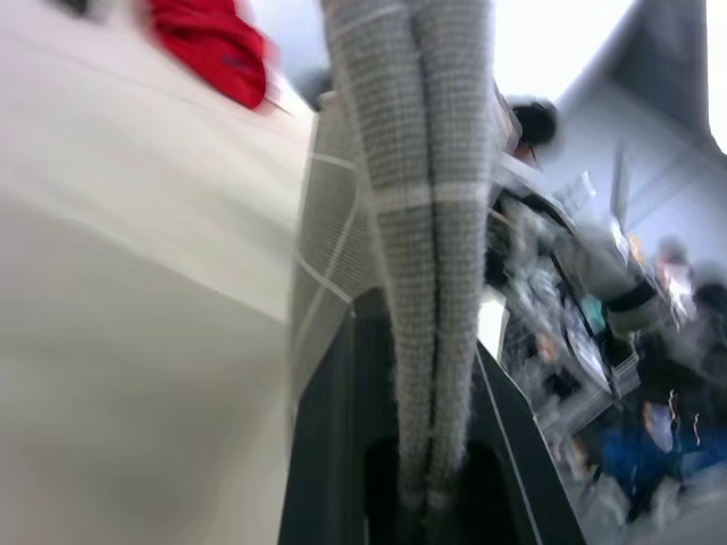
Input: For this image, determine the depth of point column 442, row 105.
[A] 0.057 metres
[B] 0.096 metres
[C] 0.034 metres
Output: [A]
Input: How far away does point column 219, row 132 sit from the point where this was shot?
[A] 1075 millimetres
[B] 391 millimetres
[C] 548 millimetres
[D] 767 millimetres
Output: [B]
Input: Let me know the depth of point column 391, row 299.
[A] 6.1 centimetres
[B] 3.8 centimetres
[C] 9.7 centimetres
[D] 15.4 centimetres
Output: [A]
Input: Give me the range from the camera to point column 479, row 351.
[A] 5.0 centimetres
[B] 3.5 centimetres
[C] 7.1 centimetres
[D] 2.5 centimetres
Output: [C]
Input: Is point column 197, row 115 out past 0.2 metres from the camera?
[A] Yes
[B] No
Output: [A]
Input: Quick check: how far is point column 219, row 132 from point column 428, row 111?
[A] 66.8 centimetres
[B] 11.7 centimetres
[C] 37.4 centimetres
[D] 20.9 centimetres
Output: [C]
